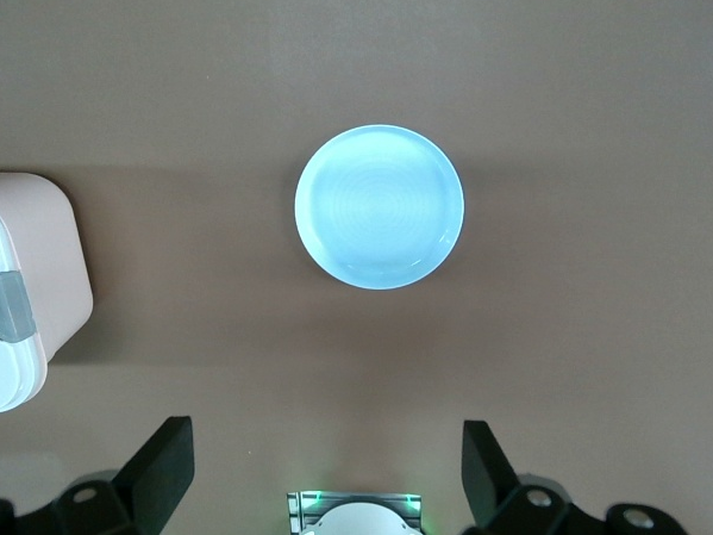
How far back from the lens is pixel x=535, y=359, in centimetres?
That's 58.2 centimetres.

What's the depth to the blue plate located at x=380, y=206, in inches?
Looks like 20.3 inches.

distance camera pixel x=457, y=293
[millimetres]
That's 554 millimetres.

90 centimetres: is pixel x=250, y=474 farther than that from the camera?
no

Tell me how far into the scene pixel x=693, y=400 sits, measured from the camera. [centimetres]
Roughly 59.4 centimetres.

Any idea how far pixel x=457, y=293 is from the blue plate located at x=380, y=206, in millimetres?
Estimated: 143 millimetres.

